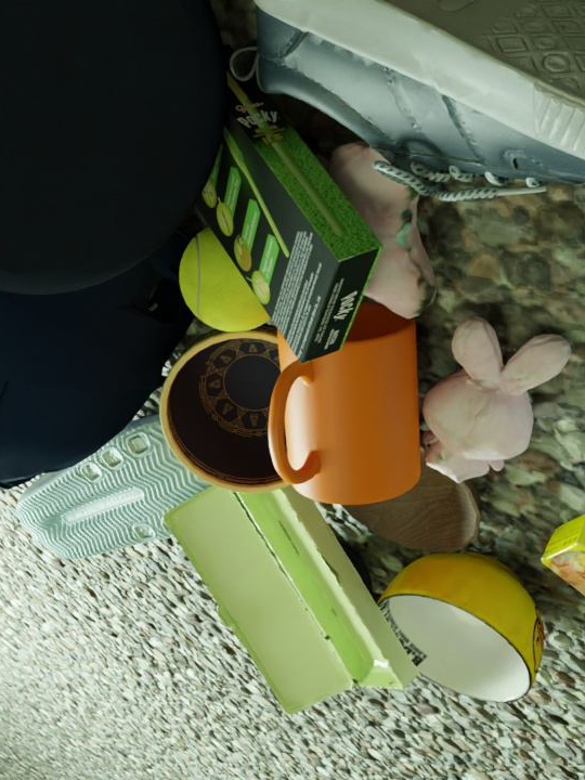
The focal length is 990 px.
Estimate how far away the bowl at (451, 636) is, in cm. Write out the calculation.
Edges: (386, 619), (542, 619)
Physical size across the view: about 11.1 cm
Size in pixels = 542 - 386 = 156 px
Depth = focal length * physical size / size in pixels = 990 * 11.1 / 156 = 70.4 cm
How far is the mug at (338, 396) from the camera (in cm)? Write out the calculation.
Edges: (362, 303), (362, 505)
Physical size across the view: about 11.4 cm
Size in pixels = 505 - 303 = 202 px
Depth = focal length * physical size / size in pixels = 990 * 11.4 / 202 = 55.9 cm
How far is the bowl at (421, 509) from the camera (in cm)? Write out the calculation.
Edges: (344, 506), (479, 522)
Physical size across the view: about 9.1 cm
Size in pixels = sqrt((479 - 344)^2 + (522 - 506)^2) = 136 px
Depth = focal length * physical size / size in pixels = 990 * 9.1 / 136 = 66.2 cm
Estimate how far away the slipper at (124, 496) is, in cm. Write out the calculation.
Edges: (40, 545), (180, 461)
Physical size across the view: about 13.5 cm
Size in pixels = sqrt((180 - 40)^2 + (545 - 461)^2) = 163 px
Depth = focal length * physical size / size in pixels = 990 * 13.5 / 163 = 82.0 cm
